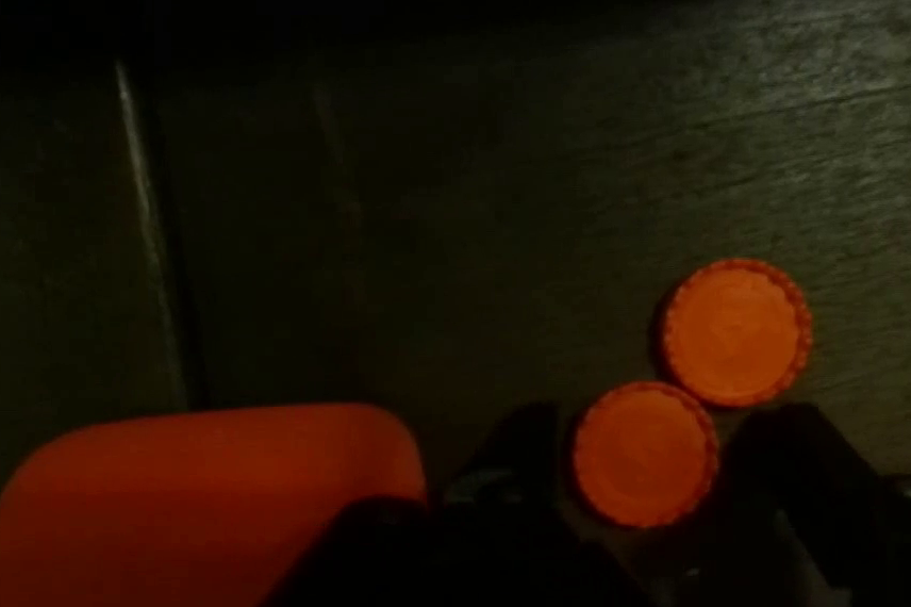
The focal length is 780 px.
1. Give the depth of the round orange-red plastic-looking token at (644,455) relative to the camera. Use a full sentence.
The estimated depth of the round orange-red plastic-looking token at (644,455) from the camera is 16.5 cm.
2. The round orange-red plastic-looking token at (644,455): how wide? Use a full sentence.
The round orange-red plastic-looking token at (644,455) is approximately 3.0 cm in width.
